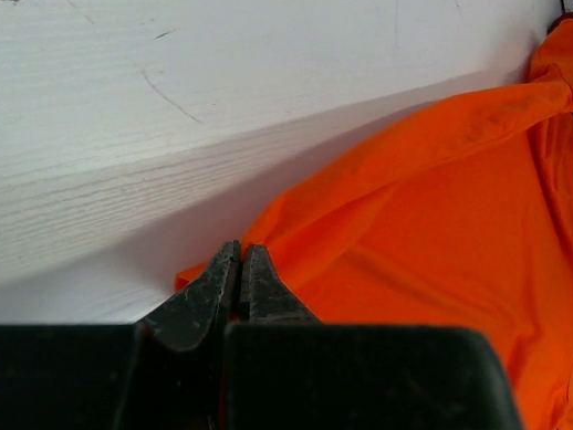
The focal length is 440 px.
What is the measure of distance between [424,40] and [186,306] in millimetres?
357

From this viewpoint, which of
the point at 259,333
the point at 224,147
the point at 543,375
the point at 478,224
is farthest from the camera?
the point at 543,375

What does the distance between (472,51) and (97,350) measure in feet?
1.55

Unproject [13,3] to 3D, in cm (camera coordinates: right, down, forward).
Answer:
(-11.3, -8.7, 16.9)

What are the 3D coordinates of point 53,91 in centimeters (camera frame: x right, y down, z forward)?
(-10.0, -5.3, 17.8)

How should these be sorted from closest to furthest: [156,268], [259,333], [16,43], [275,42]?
[259,333], [16,43], [156,268], [275,42]

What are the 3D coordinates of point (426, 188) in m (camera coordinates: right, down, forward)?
(0.114, -0.022, 0.362)

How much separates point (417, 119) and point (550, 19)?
16.47 inches

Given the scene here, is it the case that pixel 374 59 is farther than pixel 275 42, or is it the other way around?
pixel 374 59

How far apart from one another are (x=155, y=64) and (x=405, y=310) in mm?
242

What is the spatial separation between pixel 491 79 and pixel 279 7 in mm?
285

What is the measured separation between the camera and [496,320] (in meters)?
0.42

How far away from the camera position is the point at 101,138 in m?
0.19

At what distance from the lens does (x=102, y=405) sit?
0.106 feet

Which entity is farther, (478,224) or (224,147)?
(478,224)

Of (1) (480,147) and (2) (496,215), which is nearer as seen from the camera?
(1) (480,147)

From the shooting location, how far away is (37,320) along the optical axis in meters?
0.17

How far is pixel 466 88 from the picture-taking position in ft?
1.36

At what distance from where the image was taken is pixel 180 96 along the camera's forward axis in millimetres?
219

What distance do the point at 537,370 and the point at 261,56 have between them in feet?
1.40

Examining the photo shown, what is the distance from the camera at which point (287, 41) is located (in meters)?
0.27

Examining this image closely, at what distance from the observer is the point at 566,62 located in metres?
0.48

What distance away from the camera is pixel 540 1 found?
1.817 ft
